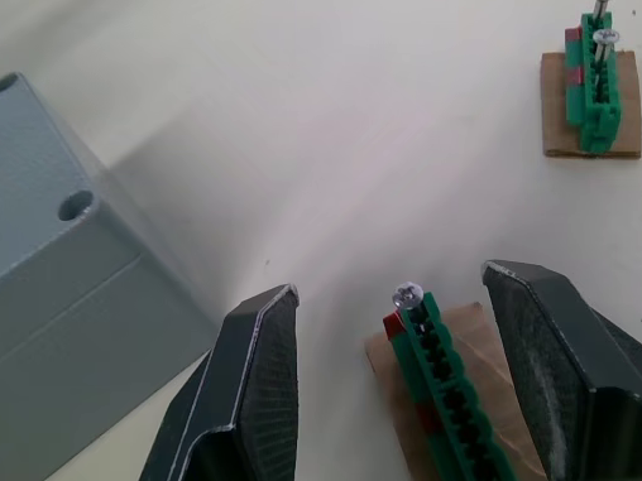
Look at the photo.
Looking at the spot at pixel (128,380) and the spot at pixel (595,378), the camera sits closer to the spot at pixel (595,378).
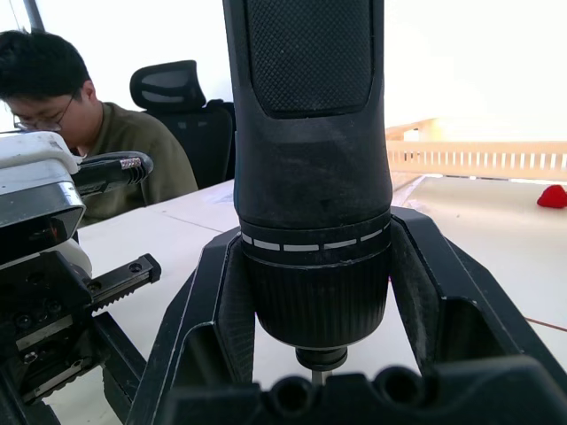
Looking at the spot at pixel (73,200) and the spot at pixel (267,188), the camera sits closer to the spot at pixel (267,188).
